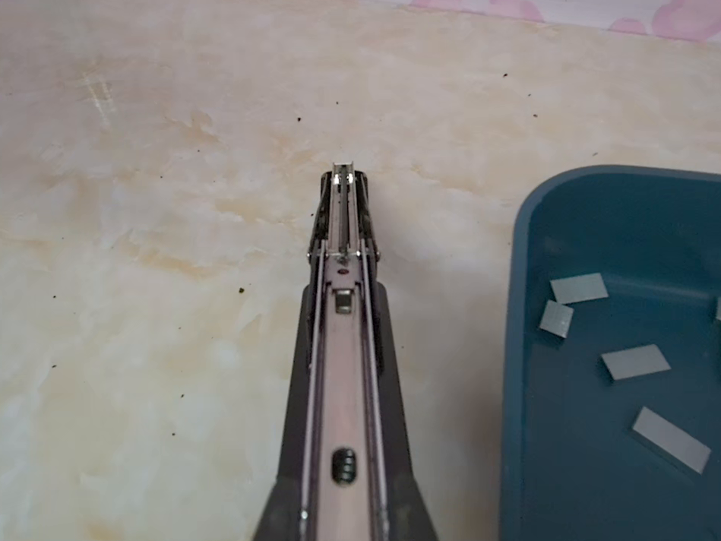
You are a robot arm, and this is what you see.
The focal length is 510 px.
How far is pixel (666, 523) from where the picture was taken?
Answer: It's about 208 millimeters away.
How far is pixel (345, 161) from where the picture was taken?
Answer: It's about 350 millimeters away.
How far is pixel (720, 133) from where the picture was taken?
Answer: It's about 353 millimeters away.
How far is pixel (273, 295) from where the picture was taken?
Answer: It's about 284 millimeters away.
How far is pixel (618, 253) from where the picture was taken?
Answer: It's about 262 millimeters away.
